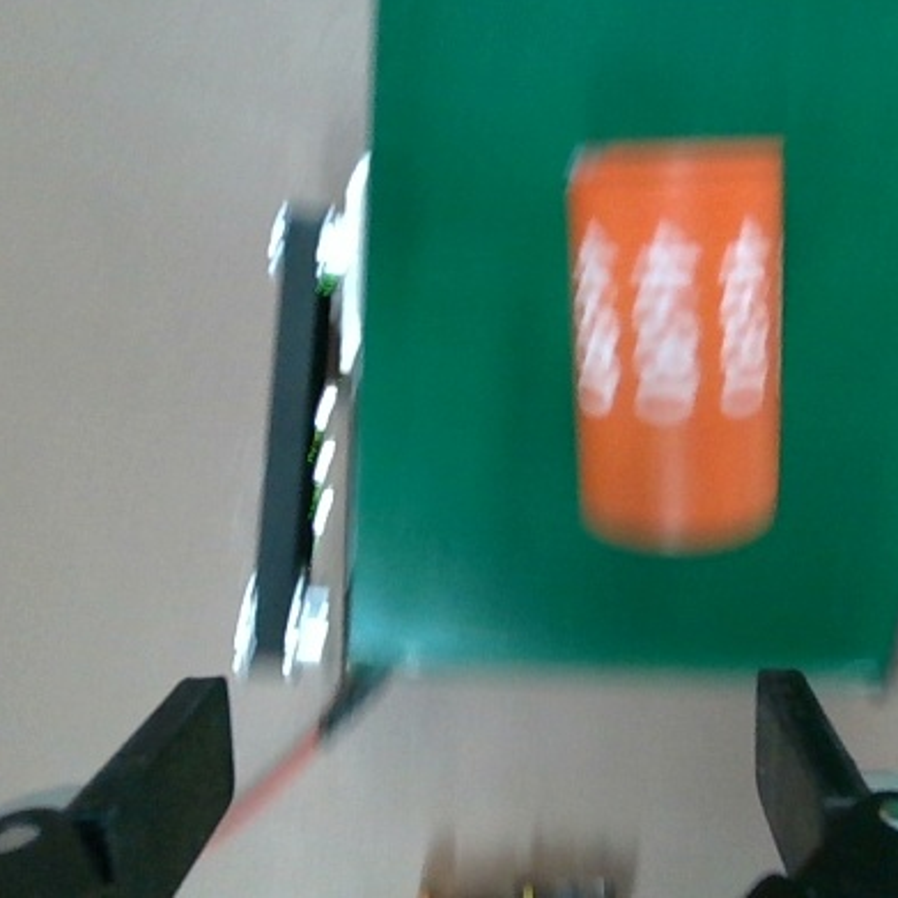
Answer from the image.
Query: The orange cylinder at (676, 350) sits on which side of the fingers, left or right?
A. right B. left
Result: A
Query: The long dark-green conveyor belt at (710, 24) sits on which side of the fingers, left or right?
A. right B. left
Result: A
Query: I'd like the distance from the camera to the orange cylinder at (676, 350).
A. 37cm B. 12cm C. 26cm D. 18cm
Result: D
Query: Tell me how much farther the gripper must advance to line up with the long dark-green conveyor belt at (710, 24). Roughly is fine.
Result: 5cm
Query: Find how much the long dark-green conveyor belt at (710, 24) is above or below the end effector axis, per the wrist camera.
A. up 13cm B. down 13cm
Result: A
